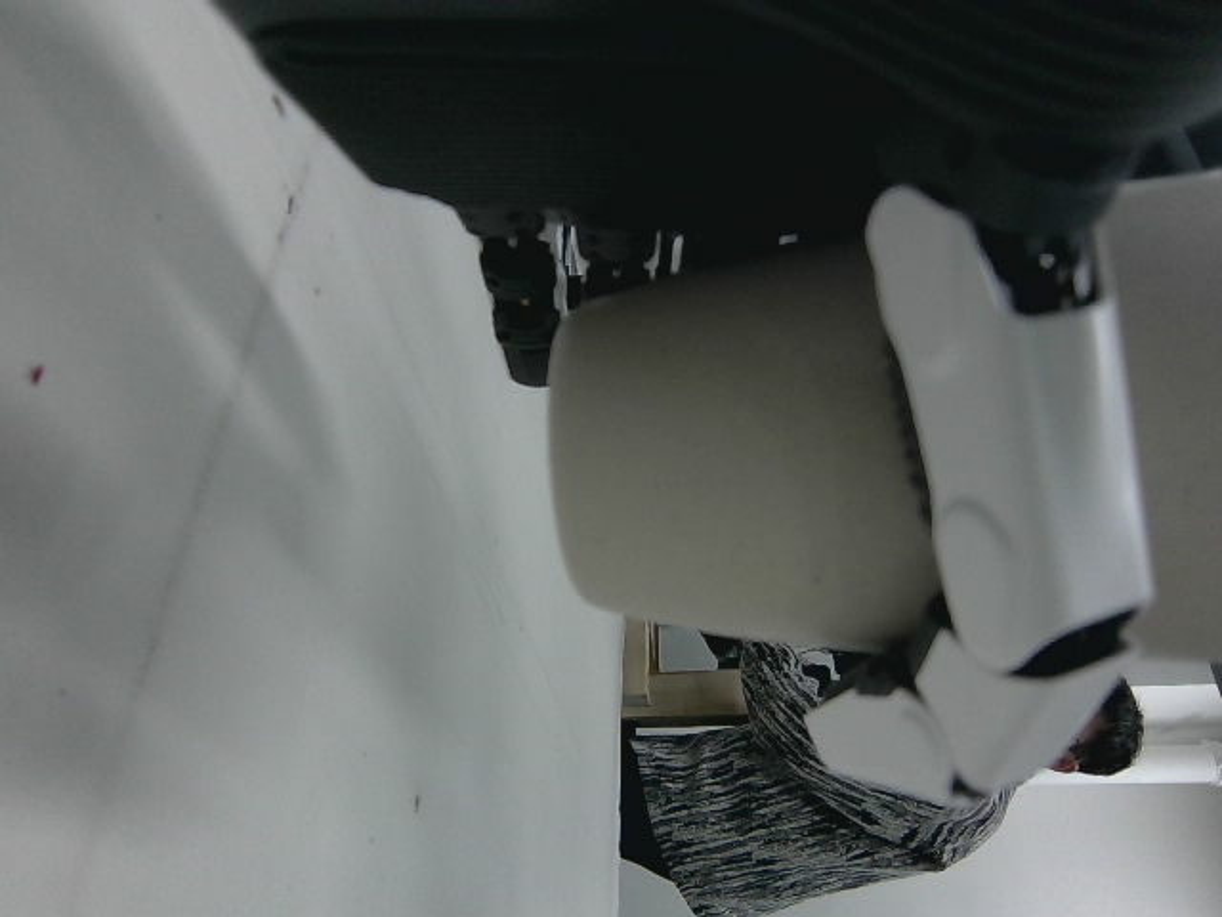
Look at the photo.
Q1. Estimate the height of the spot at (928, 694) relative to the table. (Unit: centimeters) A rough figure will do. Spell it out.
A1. Fifteen centimetres.

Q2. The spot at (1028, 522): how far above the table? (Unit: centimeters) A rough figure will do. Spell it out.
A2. Fifteen centimetres.

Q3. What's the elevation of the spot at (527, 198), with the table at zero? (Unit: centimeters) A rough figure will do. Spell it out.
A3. Ten centimetres.

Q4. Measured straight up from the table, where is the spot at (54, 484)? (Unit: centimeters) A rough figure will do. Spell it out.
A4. Zero centimetres.

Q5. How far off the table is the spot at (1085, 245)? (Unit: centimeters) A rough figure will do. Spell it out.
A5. Fifteen centimetres.

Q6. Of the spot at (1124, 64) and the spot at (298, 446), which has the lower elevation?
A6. The spot at (298, 446).

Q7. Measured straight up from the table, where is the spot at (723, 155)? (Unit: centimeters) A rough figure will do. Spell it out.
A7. Twelve centimetres.

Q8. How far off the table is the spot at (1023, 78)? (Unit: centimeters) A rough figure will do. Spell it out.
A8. Fourteen centimetres.

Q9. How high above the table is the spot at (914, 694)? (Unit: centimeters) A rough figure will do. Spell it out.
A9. Fifteen centimetres.

